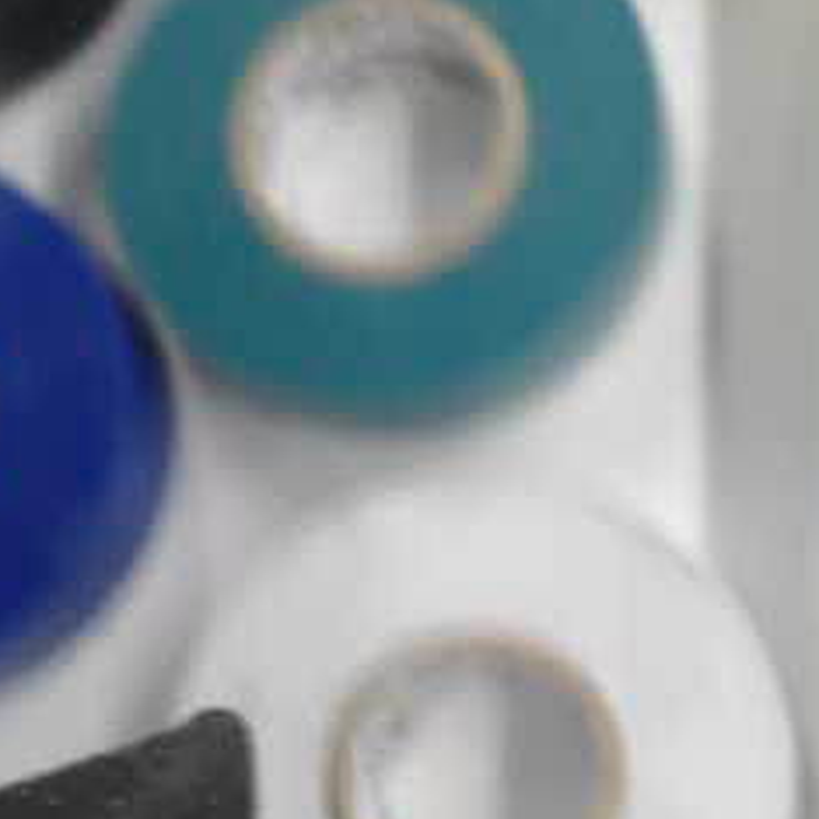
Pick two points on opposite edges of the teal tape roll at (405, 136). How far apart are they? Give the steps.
Actual size ≈ 7.0 cm
Endpoints: (147, 292), (627, 4)
Size in the image = √((627 - 147)² + (292 - 4)²) = 560 px
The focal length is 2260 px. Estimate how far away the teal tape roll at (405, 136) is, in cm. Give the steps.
Distance = focal length · actual size / size in the image = 2260 · 7.0 / 560 = 28.2 cm
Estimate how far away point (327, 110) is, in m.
0.294
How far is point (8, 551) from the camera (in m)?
0.285
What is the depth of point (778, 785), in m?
0.271
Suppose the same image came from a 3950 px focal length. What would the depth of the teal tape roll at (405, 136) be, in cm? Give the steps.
Distance = focal length · actual size / size in the image = 3950 · 7.0 / 560 = 49.4 cm
